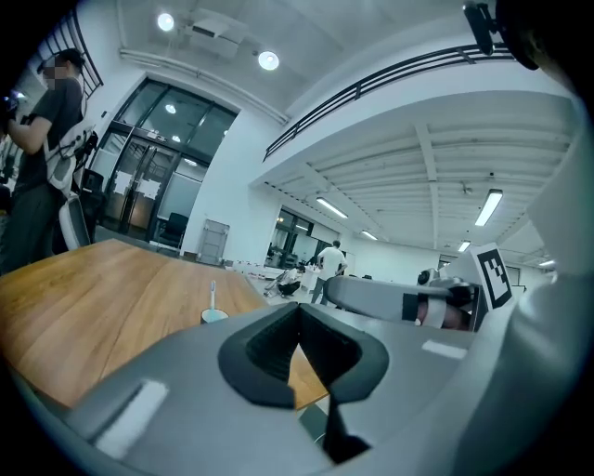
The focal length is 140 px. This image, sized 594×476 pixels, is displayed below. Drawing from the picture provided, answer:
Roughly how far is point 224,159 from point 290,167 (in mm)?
2231

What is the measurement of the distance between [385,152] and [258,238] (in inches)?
142.31

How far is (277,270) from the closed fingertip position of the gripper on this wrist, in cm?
465.1

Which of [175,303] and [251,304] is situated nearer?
[175,303]

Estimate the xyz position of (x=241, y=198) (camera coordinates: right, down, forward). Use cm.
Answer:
(-147.6, -102.4, 367.1)

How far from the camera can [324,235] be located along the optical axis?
19.134 ft

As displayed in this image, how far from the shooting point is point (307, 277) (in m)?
4.41

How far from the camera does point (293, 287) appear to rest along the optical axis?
3.55 meters

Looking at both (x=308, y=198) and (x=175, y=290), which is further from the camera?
(x=308, y=198)

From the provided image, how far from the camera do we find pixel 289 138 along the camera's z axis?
278.2 cm

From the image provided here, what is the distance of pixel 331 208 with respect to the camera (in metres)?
3.37

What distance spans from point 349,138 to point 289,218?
3931mm

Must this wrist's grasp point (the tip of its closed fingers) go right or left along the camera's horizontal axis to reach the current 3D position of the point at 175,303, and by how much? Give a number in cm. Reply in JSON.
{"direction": "left", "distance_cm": 45.0}

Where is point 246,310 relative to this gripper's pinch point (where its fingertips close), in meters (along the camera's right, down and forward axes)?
(-0.220, 0.277, 0.440)

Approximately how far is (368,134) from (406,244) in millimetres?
5314

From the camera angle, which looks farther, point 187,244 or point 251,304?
point 187,244

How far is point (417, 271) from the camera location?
4.25 meters

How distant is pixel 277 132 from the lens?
4026mm

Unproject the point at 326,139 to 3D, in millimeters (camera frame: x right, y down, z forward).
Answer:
(376, -1153, 1477)

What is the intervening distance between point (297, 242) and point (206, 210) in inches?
133.40

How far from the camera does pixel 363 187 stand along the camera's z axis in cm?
257.8

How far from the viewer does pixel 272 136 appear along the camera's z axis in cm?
394.6

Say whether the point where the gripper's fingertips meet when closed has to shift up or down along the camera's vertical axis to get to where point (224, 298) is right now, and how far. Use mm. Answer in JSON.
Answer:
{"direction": "down", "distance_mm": 243}

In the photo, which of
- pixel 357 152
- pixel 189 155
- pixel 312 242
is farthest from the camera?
pixel 312 242

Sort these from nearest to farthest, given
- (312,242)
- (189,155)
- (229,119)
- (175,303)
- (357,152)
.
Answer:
(175,303) → (357,152) → (189,155) → (229,119) → (312,242)

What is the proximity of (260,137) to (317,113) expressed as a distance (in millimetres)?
2298

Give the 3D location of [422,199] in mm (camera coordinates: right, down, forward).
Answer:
(2415, -682, 2061)
